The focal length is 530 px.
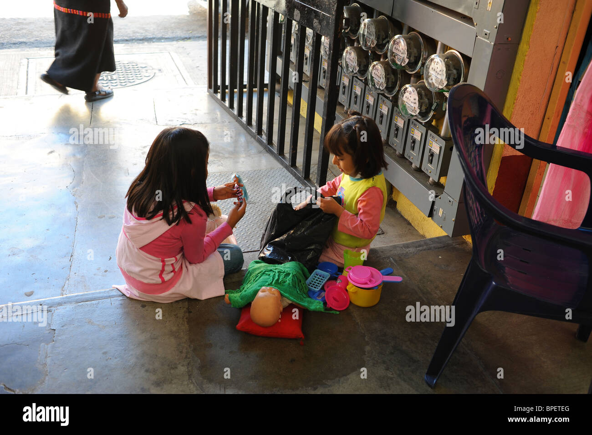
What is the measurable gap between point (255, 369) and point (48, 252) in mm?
1527

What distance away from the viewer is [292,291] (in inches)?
86.4

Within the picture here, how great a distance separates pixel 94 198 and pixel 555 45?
272cm

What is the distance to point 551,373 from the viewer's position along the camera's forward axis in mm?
1998

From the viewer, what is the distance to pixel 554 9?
2.21m

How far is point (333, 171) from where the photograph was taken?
13.1ft

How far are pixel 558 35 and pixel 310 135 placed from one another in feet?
5.24

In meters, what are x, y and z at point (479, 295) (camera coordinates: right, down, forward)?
(0.60, 0.25, 1.73)

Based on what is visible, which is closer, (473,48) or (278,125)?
(473,48)

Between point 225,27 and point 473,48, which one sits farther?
point 225,27

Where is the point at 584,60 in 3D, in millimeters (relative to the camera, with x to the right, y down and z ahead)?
(1255, -682, 2301)

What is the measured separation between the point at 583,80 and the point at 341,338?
1.38 m

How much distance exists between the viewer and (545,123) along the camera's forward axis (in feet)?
8.09

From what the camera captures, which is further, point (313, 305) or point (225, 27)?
point (225, 27)

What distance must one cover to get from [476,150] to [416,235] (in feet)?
4.86

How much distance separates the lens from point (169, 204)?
6.72 ft

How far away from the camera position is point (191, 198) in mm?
2076

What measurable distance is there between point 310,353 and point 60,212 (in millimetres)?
1956

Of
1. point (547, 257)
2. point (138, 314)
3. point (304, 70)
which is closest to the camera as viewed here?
point (547, 257)

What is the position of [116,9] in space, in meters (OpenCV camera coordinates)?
(-2.69, -3.11, 7.92)

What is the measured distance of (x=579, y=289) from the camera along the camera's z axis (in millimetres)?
1653

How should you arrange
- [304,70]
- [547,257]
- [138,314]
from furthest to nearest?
[304,70]
[138,314]
[547,257]

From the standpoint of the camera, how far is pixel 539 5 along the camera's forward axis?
219cm
